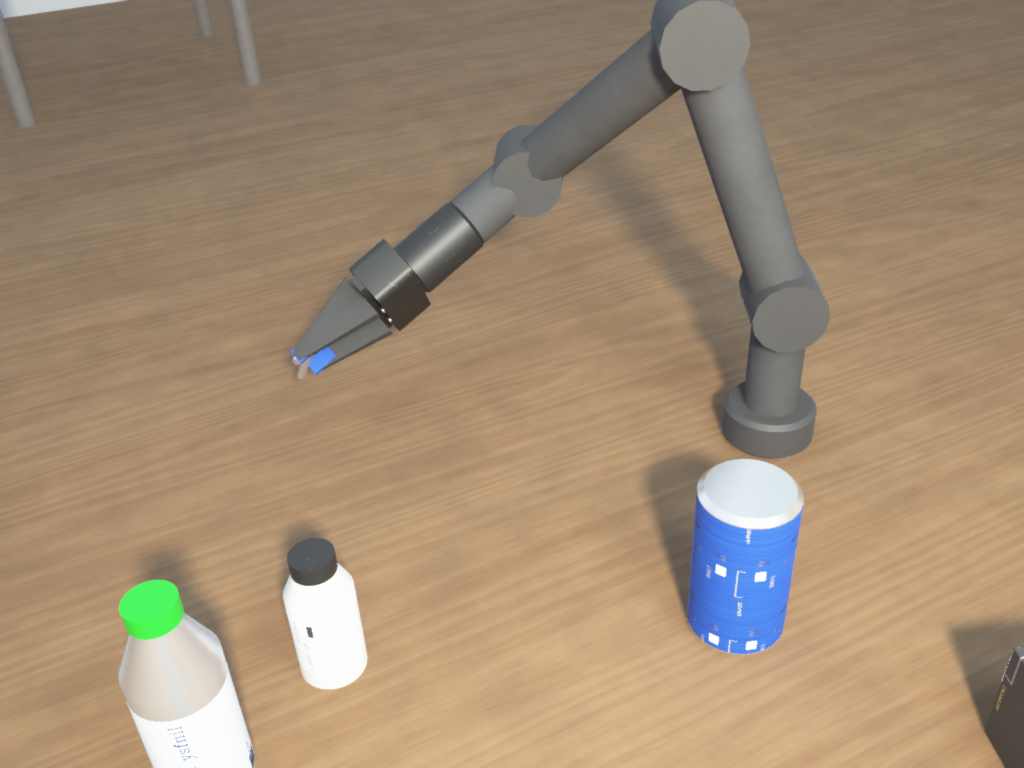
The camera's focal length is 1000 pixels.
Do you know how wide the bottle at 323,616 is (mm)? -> The real width of the bottle at 323,616 is roughly 44 millimeters.
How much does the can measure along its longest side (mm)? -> The physical length of the can comes to roughly 132 millimeters.
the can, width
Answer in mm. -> A grasp on the can requires a jaw opening of about 63 millimeters.
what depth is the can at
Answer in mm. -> The image puts the can at a depth of 618 millimeters.
